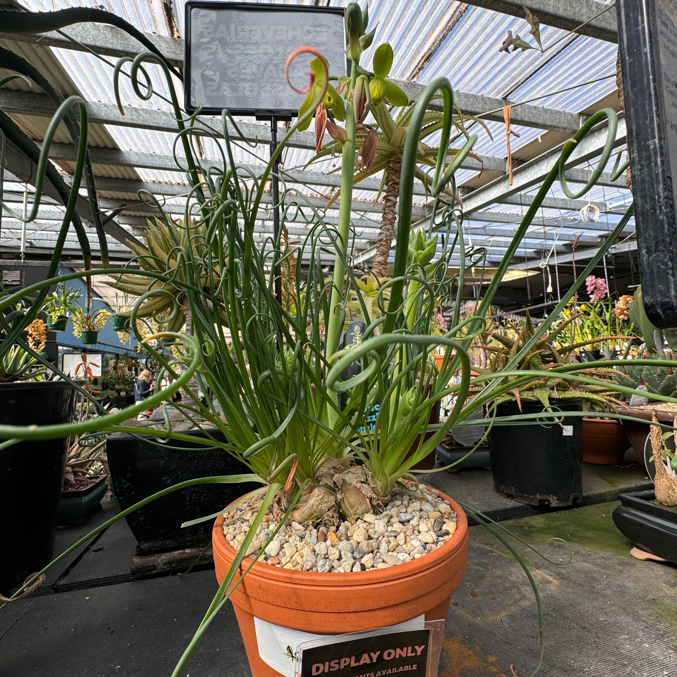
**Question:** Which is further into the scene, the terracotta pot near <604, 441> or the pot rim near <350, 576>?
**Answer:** the terracotta pot

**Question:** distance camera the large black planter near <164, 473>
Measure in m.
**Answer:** approximately 0.638 m

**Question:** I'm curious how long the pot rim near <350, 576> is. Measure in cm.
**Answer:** approximately 18.9 cm

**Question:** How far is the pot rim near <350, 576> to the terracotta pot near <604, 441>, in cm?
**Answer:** approximately 105.0 cm

